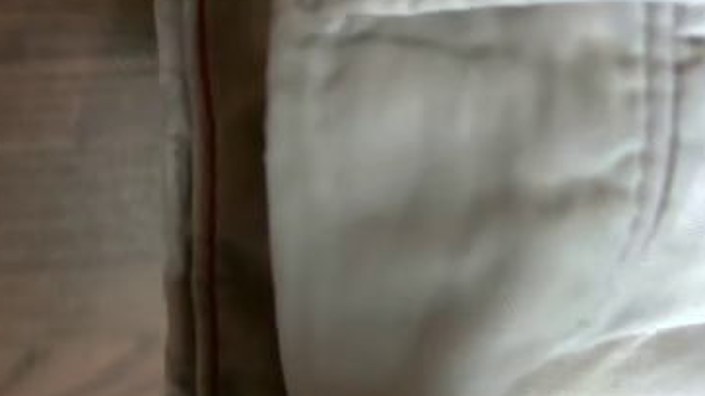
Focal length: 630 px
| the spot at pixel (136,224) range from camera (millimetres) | 156 |
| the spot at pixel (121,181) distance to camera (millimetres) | 148 |
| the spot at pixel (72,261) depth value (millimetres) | 158 |
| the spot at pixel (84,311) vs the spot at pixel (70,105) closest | spot at pixel (70,105) |
